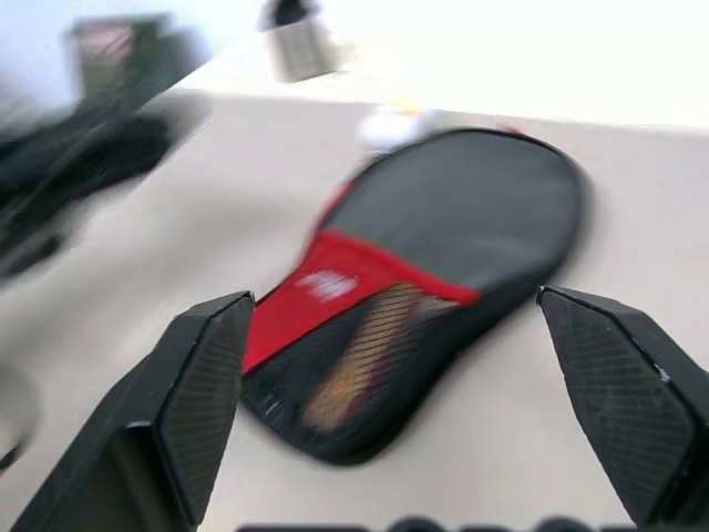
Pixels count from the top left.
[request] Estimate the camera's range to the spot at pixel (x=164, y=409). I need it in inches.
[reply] About 2.4 in.
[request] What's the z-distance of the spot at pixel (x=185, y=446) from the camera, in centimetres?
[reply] Looks like 6.7 cm.
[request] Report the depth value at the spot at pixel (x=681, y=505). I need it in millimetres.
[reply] Roughly 63 mm.
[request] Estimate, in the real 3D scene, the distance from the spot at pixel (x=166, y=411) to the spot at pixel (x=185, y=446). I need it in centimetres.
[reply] About 0.9 cm, straight-line.
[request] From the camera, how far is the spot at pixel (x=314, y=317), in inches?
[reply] About 10.9 in from the camera.
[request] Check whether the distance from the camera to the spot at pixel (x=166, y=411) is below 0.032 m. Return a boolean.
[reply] false
